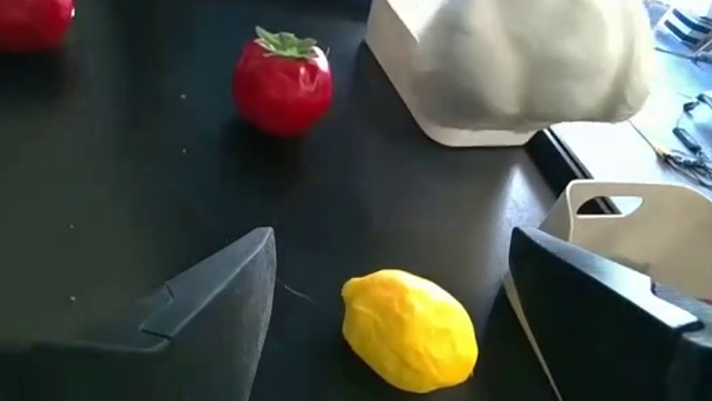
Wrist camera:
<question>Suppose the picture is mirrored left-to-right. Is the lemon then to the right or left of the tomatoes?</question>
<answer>left</answer>
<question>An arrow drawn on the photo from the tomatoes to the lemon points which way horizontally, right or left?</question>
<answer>right</answer>
